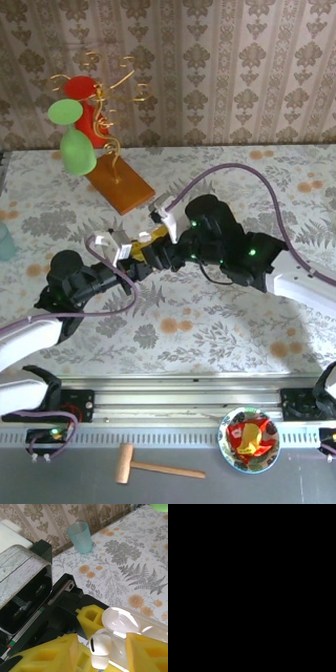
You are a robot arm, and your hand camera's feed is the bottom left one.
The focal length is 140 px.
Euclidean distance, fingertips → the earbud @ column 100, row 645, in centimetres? approx 0.5 centimetres
